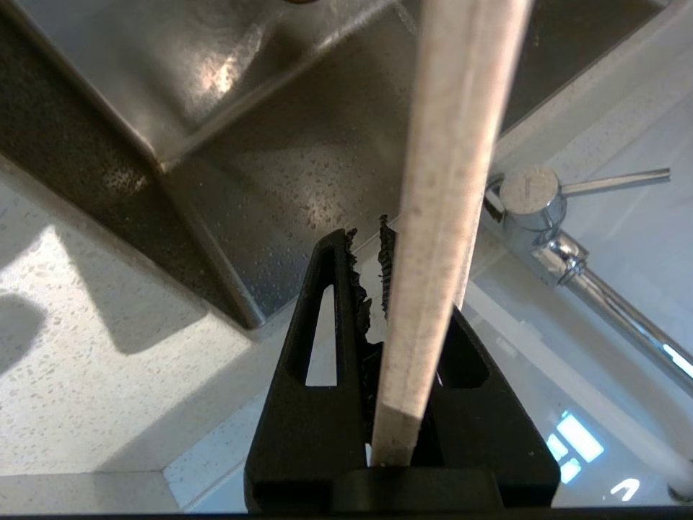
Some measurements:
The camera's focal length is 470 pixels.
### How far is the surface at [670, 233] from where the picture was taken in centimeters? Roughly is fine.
45 centimetres.

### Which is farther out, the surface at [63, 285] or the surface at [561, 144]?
The surface at [561, 144].

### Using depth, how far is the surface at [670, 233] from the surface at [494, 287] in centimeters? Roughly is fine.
17 centimetres.

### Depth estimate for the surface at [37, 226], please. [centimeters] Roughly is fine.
18 centimetres.

